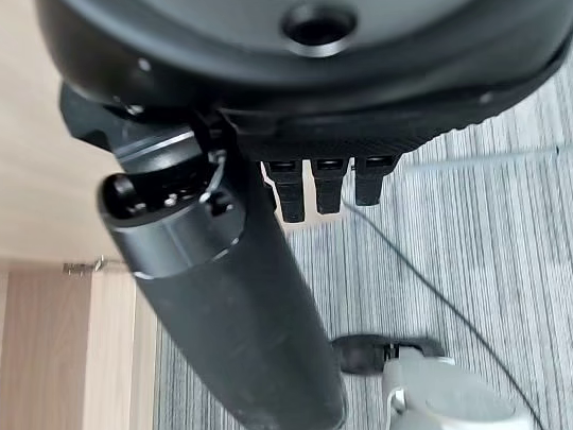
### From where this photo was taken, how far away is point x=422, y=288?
about 553 mm

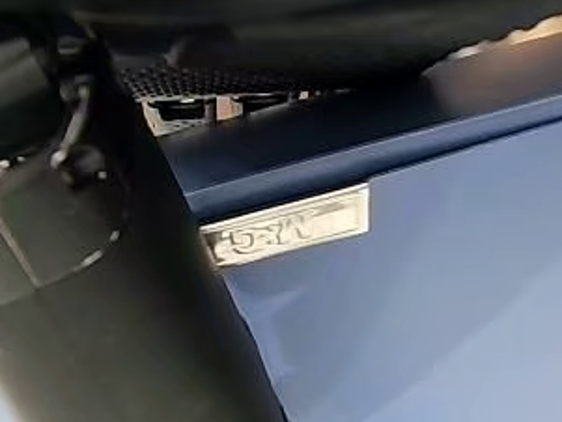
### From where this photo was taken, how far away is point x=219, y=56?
about 64 mm

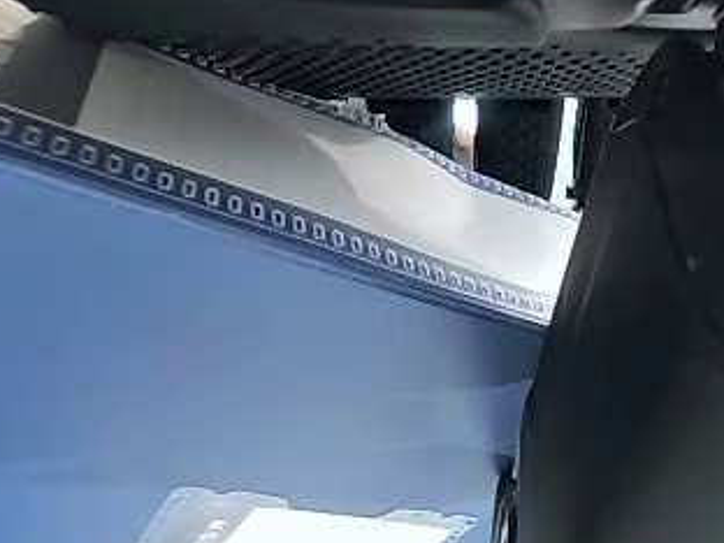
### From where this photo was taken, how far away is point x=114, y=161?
about 85 mm

